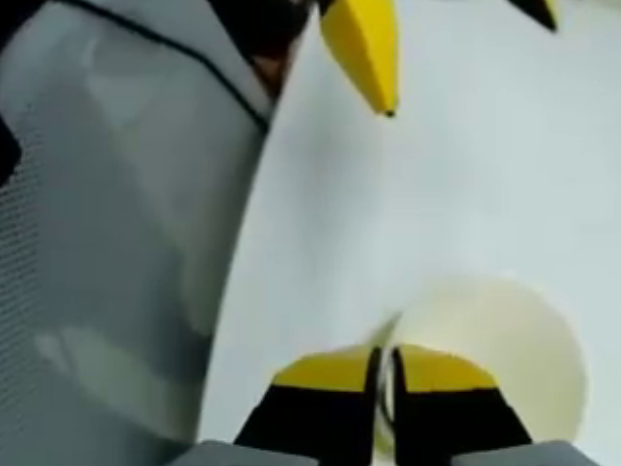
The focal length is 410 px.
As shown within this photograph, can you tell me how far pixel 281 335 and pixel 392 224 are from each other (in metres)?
0.11

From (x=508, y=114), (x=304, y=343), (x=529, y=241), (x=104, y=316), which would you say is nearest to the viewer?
(x=104, y=316)

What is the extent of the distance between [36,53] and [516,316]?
0.25 meters

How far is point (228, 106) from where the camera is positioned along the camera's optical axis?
0.30 meters

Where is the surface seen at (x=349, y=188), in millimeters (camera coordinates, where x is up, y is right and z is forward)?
(31, 28, 295)

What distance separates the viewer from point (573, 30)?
0.39 meters

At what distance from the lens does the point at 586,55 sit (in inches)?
14.49

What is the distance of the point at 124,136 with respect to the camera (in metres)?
0.22

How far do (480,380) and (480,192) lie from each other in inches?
9.12

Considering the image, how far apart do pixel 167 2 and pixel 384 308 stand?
0.790 feet

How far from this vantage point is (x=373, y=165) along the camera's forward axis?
0.30 metres

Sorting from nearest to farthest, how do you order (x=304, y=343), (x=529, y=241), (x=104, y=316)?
(x=104, y=316) → (x=304, y=343) → (x=529, y=241)

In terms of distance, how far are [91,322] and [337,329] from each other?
0.14 metres

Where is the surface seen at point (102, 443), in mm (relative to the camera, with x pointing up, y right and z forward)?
(-129, -127, 203)

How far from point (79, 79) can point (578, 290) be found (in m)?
0.34

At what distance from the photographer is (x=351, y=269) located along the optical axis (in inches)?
10.50

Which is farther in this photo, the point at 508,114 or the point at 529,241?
the point at 508,114

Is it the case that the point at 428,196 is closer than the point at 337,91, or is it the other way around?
the point at 428,196

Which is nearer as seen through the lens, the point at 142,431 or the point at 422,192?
the point at 142,431

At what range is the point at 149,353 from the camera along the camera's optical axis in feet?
0.79

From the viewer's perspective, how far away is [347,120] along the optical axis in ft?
1.06

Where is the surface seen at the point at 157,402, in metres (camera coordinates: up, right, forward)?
(-0.110, -0.100, 0.239)

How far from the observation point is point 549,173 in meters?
0.30
